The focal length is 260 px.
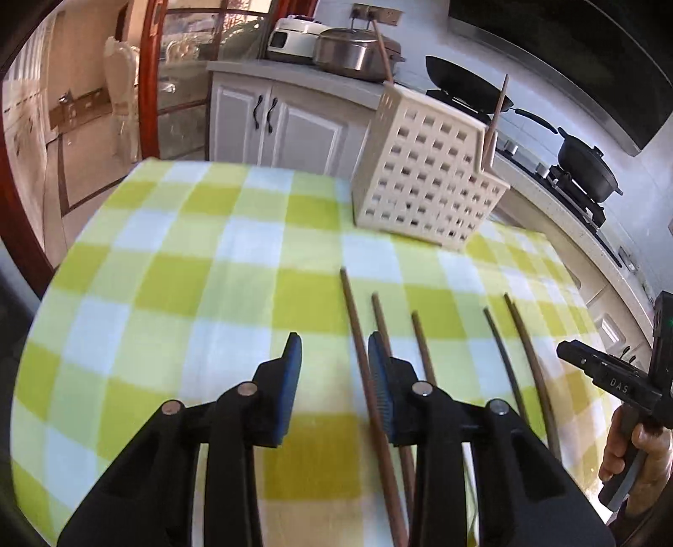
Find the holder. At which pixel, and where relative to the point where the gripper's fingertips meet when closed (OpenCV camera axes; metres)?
(425, 185), offset (0.087, -0.123, 0.098)

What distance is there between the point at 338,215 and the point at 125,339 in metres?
0.238

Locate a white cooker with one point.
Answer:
(294, 38)

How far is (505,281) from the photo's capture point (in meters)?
0.290

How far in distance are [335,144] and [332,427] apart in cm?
70.2

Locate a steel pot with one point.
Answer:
[353,52]

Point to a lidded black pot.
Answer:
[589,168]

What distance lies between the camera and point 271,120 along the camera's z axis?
2.406ft

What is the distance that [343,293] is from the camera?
0.213m

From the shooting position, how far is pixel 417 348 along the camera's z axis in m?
0.195

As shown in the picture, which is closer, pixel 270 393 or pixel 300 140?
pixel 270 393

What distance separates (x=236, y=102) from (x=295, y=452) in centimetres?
105.5

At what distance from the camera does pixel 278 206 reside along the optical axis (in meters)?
0.266

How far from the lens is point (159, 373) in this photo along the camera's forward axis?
5.18 inches

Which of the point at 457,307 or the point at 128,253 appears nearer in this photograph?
the point at 128,253

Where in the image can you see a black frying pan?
[467,90]

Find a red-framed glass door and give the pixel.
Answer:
(184, 67)

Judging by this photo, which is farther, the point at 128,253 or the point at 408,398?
the point at 128,253

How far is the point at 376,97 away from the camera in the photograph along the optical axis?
1.651 ft

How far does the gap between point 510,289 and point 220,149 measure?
1.162 m

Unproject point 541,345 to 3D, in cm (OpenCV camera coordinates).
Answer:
(24.8, 8.2, 23.2)

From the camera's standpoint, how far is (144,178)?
0.817 ft

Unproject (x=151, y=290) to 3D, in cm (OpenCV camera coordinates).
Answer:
(-14.5, 1.1, 16.6)
